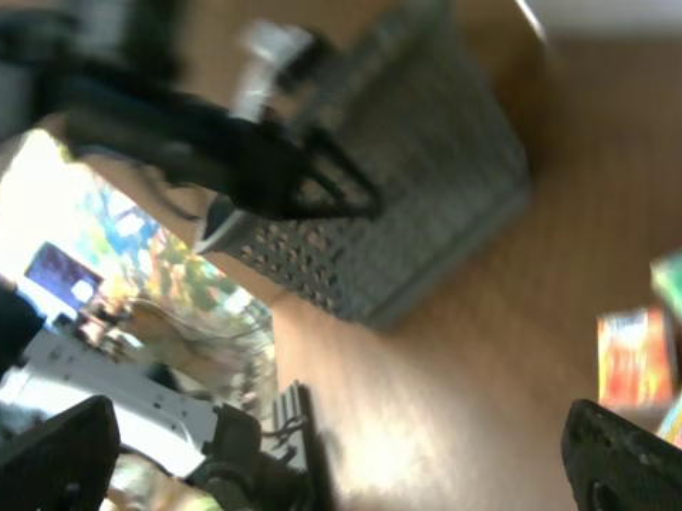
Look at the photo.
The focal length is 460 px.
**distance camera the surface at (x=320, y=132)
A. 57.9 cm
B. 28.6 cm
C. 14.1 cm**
B. 28.6 cm

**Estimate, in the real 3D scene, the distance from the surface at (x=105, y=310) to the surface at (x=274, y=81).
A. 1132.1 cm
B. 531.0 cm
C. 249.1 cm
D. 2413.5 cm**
C. 249.1 cm

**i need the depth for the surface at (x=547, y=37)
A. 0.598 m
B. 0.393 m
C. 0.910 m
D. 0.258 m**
C. 0.910 m

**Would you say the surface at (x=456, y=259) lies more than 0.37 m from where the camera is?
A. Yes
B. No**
A. Yes

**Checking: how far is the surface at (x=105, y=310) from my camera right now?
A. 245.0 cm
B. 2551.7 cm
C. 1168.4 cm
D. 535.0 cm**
A. 245.0 cm

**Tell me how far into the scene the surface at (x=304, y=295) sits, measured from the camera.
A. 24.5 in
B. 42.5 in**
A. 24.5 in

